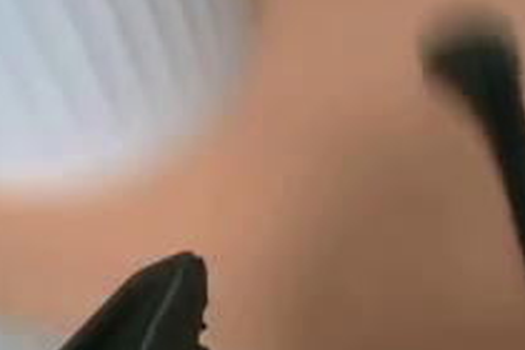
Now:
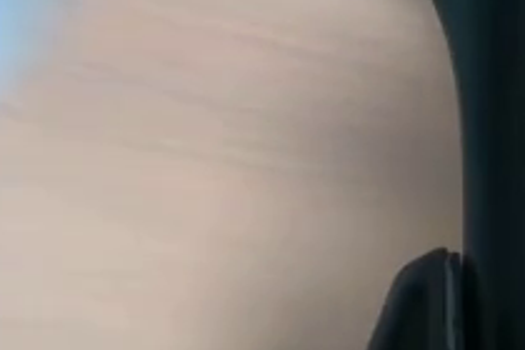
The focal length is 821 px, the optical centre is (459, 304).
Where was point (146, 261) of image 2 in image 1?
[307, 236]
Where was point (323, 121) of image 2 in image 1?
[403, 158]
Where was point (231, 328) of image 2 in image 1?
[361, 274]
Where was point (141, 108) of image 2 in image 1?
[292, 148]
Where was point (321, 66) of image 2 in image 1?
[399, 125]
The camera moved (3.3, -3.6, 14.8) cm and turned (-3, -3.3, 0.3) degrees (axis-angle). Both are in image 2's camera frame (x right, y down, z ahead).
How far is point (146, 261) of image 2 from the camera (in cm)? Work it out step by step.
Same point in image 1: (307, 236)
Lens distortion: small
With the camera's turn undone = (307, 236) rotated by (3, 3.3, -0.3) degrees = (354, 194)
Shift in x = 354 − 146 = 208 px
Pixels from centre = 354 − 459 = -105 px
Depth = (focal length × move right − pixels from centre × move ahead) ÷ shift = (821 × 3.3 − (-105) × 14.8) ÷ 208 = (2709.3 − (-1554)) ÷ 208 = 4263.3 ÷ 208 = 20.5 cm
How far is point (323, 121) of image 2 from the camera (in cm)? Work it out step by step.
Same point in image 1: (403, 158)
Lens distortion: small
With the camera's turn undone = (403, 158) rotated by (3, 3.3, -0.3) degrees = (449, 114)
Shift in x = 449 − 323 = 126 px
Pixels from centre = 449 − 459 = -10 px
Depth = (focal length × move right − pixels from centre × move ahead) ÷ shift = (821 × 3.3 − (-10) × 14.8) ÷ 126 = (2709.3 − (-148)) ÷ 126 = 2857.3 ÷ 126 = 22.7 cm
